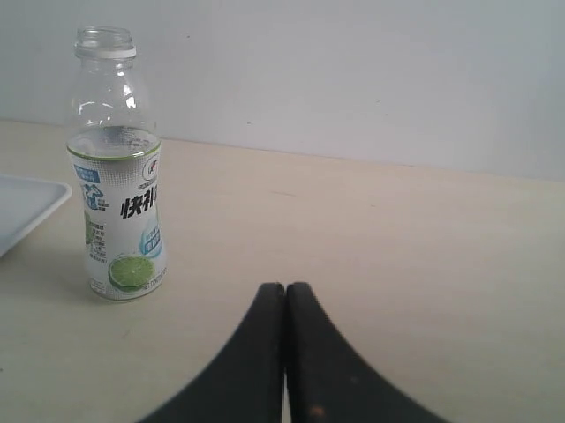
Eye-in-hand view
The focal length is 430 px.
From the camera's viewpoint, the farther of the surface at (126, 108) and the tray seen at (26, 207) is the tray seen at (26, 207).
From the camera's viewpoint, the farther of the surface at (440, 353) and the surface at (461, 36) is the surface at (461, 36).
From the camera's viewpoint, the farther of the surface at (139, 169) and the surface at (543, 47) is the surface at (543, 47).
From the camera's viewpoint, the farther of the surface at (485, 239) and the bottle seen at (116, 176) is the surface at (485, 239).
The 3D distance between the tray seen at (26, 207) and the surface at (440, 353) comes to 0.464 m.
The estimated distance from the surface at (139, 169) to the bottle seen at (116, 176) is 0.017 m.
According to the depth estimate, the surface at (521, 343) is 0.380 m from the camera.
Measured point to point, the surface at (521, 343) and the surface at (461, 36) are 0.406 m apart.
